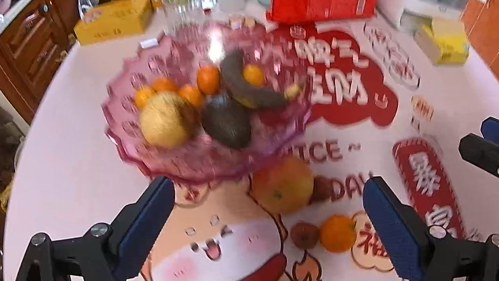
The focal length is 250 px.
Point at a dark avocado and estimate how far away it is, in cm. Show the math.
Location: (225, 122)
Edges: (205, 104), (251, 140)
Apparent size = √((251 - 205)² + (140 - 104)²) = 58 px
Physical size ≈ 7.2 cm
Distance from the camera = focal length · physical size / apparent size = 250 · 7.2 / 58 = 31.0 cm
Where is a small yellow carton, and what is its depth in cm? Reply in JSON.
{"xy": [443, 42], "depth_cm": 46.2}
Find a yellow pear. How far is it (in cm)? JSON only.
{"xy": [165, 120], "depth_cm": 26.0}
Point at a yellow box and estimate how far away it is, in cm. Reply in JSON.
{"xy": [115, 20], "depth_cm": 44.0}
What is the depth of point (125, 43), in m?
0.460
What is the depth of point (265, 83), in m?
0.363
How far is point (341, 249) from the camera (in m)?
0.225
